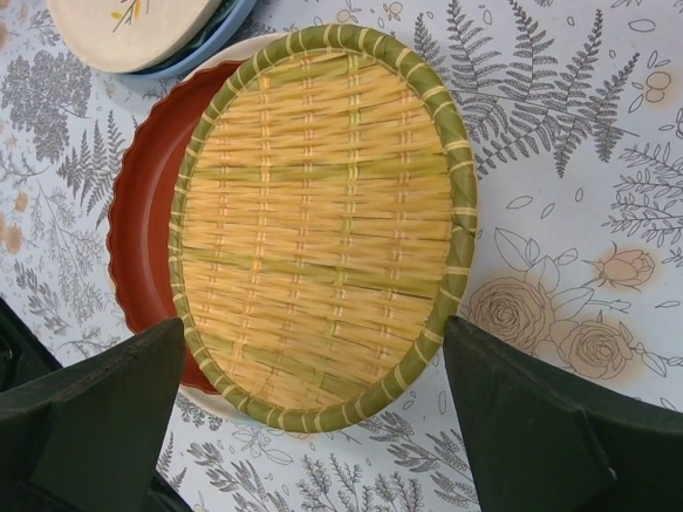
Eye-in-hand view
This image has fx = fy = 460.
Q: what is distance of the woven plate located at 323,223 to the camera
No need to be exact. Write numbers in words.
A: Two hundred four millimetres
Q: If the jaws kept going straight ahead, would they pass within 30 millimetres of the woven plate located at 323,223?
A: Yes
